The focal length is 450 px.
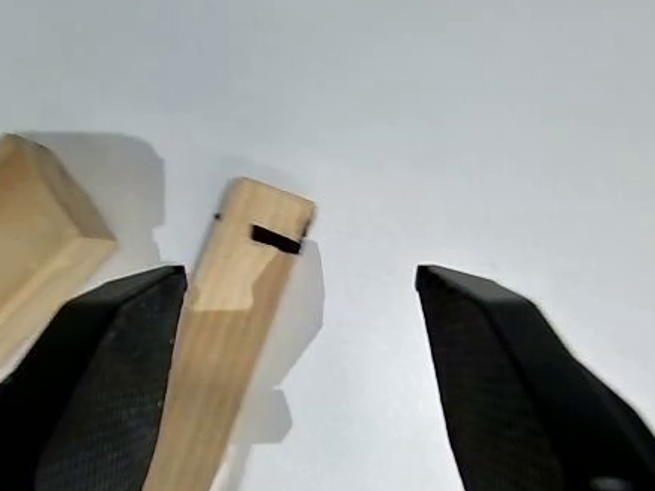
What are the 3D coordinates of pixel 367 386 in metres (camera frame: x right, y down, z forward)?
(0.012, 0.043, 0.138)

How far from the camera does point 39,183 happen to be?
12.3 centimetres

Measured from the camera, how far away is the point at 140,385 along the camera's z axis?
7.9 cm

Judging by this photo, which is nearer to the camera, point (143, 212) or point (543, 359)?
point (543, 359)

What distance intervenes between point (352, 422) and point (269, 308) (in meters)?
0.042

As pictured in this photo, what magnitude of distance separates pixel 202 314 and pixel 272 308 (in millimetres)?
21

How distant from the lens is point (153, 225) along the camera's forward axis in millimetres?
137

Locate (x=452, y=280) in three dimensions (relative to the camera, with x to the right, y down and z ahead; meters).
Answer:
(0.025, 0.007, 0.091)

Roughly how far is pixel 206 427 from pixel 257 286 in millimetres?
43

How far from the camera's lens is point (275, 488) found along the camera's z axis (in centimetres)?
13.1

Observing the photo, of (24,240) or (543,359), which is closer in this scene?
(543,359)

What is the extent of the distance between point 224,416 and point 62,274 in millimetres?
61

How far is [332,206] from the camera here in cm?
14.4

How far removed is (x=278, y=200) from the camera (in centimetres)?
13.9

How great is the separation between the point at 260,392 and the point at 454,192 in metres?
0.087

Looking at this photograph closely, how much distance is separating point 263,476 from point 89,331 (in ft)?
0.282

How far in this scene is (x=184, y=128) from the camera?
0.141 meters

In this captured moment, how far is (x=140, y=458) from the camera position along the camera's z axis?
80 mm

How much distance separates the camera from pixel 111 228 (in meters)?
0.135

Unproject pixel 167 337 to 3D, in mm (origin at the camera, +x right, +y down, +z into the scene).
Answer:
(-34, 19, 95)

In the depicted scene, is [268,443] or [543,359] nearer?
[543,359]
